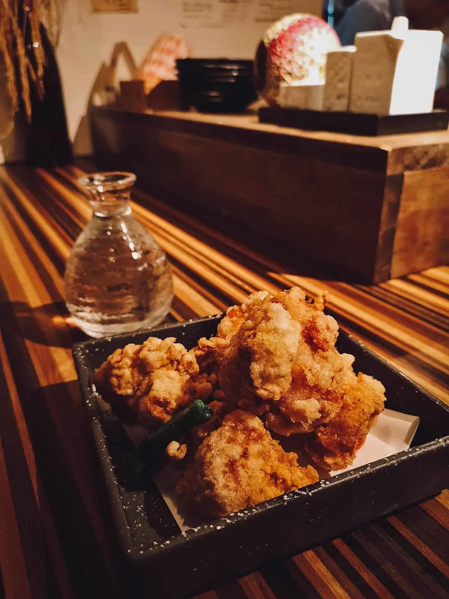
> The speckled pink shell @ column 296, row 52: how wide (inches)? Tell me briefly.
4.2 inches
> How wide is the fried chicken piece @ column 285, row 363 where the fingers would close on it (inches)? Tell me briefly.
roughly 2.5 inches
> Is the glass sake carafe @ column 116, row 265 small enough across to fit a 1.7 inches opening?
No.
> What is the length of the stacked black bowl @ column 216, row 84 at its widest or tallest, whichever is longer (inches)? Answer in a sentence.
It comes to about 4.2 inches.
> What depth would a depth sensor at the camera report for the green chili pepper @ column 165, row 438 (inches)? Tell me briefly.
Roughly 14.3 inches.
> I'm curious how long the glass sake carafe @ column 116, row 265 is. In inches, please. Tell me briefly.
Around 4.5 inches, longest side.
